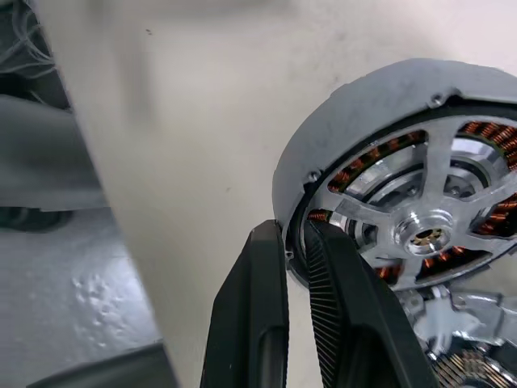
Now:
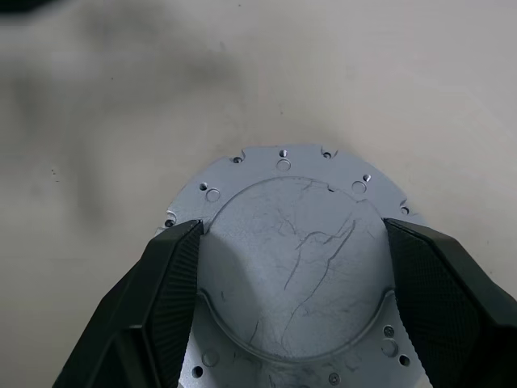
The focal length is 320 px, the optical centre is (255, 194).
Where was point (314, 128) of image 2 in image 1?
[400, 41]
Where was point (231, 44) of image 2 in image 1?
out of view
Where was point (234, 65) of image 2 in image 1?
out of view
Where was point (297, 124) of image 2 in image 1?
[385, 34]
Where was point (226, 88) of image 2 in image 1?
out of view
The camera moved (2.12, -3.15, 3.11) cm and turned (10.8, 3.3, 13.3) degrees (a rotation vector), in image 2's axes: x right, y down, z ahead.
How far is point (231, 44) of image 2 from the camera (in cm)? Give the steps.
Same point in image 1: out of view, so can't triangulate
Depth ≈ 17.2 cm
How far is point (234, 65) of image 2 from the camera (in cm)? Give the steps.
Same point in image 1: out of view, so can't triangulate
Depth ≈ 16.7 cm
